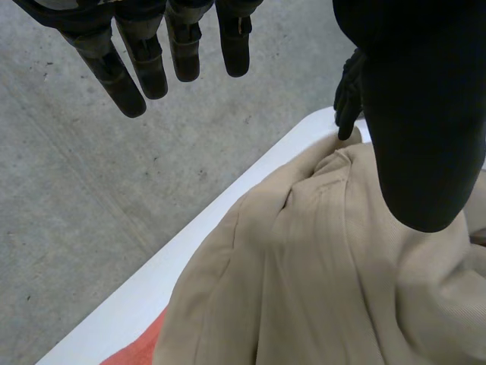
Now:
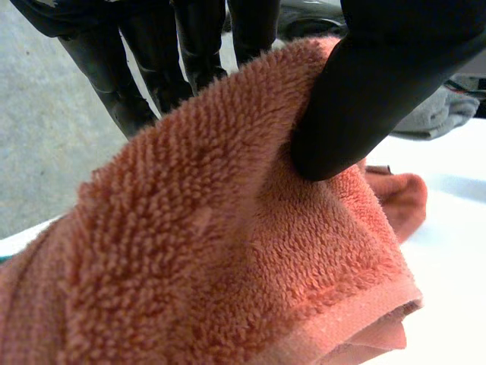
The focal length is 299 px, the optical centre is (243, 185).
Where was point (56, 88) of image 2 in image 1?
[15, 200]
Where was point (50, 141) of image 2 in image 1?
[26, 259]
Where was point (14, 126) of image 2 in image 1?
out of view
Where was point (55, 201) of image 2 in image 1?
[52, 323]
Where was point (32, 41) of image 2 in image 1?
out of view
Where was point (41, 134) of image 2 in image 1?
[13, 255]
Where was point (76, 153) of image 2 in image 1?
[60, 261]
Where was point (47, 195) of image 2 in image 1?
[41, 320]
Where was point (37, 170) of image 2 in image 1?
[21, 297]
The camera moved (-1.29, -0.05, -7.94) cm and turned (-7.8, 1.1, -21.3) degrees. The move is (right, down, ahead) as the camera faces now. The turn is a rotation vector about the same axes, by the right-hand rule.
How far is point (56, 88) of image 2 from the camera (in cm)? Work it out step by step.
Same point in image 1: (15, 200)
Lens distortion: small
Without the rotation = (15, 200) rotated by (7.8, -1.1, 21.3) degrees = (19, 72)
Parallax in x = 19 - 56 = -37 px
Pixels from centre = 19 - 243 = -224 px
Depth = (focal length * move right - pixels from centre * move ahead) / parallax = (299 * (-1.29) - (-224) * (-7.94)) / (-37) = (-385.71 - 1778.56) / (-37) = -2164.27 / (-37) = 58.5 cm
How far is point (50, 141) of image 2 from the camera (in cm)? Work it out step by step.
Same point in image 1: (26, 259)
Lens distortion: small
Without the rotation = (26, 259) rotated by (7.8, -1.1, 21.3) degrees = (14, 134)
Parallax in x = 14 - 50 = -36 px
Pixels from centre = 14 - 243 = -229 px
Depth = (focal length * move right - pixels from centre * move ahead) / parallax = (299 * (-1.29) - (-229) * (-7.94)) / (-36) = (-385.71 - 1818.26) / (-36) = -2203.97 / (-36) = 61.2 cm
